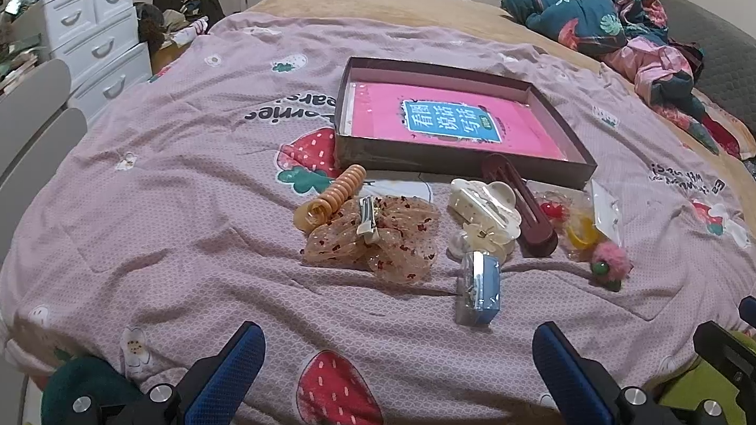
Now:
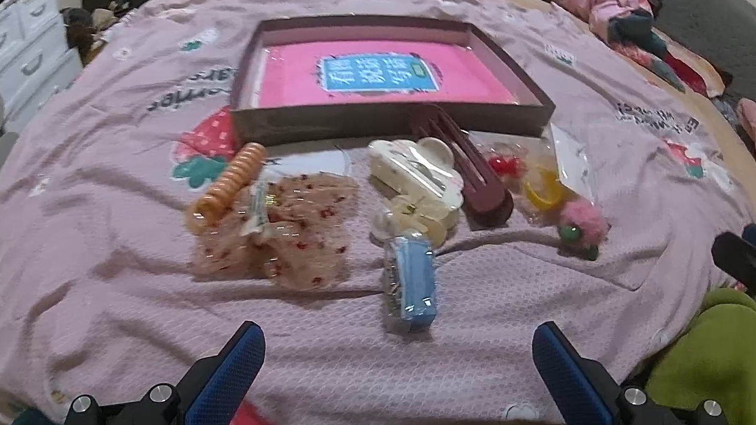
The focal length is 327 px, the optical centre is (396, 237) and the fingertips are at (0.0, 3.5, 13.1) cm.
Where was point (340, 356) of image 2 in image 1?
[423, 335]
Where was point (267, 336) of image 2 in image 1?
[366, 314]
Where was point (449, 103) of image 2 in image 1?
[510, 154]
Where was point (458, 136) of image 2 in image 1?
[519, 183]
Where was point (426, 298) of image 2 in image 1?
[493, 297]
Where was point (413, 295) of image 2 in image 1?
[484, 293]
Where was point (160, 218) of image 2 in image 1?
[268, 212]
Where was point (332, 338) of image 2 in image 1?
[418, 321]
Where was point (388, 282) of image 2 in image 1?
[464, 285]
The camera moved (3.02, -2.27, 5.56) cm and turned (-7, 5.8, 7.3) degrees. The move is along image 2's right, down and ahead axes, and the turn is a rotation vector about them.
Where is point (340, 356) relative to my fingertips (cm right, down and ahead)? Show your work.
In image 1: (423, 335)
Lens distortion: small
With the camera's turn undone = (423, 335) rotated by (7, -5.8, -7.3) degrees = (399, 291)
Shift in y = 291 − 356 = -65 px
Pixels from centre = 291 − 237 = 54 px
Depth = (focal length × move down − pixels from centre × move ahead) / shift = (327 × (-2.27) − 54 × 5.56) / (-65) = (-742.29 − 300.24) / (-65) = -1042.53 / (-65) = 16.0 cm
Right of the camera ≈ -2.9 cm
Down from the camera ≈ 6.2 cm
From the fingertips = (right, down, depth) − fingertips = (-2.9, 6.2, 16.0) − (0.0, 3.5, 13.1) = (-2.9, 2.7, 2.9) cm
Would the fingertips close on that exact spot? no
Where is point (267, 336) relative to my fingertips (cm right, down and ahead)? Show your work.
In image 1: (366, 314)
Lens distortion: too large to triangulate
Depth ≈ 15.2 cm
Right of the camera ≈ -6.6 cm
Down from the camera ≈ 5.1 cm
From the fingertips = (right, down, depth) − fingertips = (-6.6, 5.1, 15.2) − (0.0, 3.5, 13.1) = (-6.6, 1.6, 2.1) cm
Would the fingertips close on that exact spot? no
